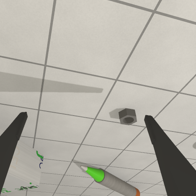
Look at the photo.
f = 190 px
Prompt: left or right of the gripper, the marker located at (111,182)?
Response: right

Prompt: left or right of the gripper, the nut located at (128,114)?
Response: right

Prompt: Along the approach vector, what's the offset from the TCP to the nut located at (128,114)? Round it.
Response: 2 centimeters

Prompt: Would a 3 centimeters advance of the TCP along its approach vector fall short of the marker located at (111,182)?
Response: yes

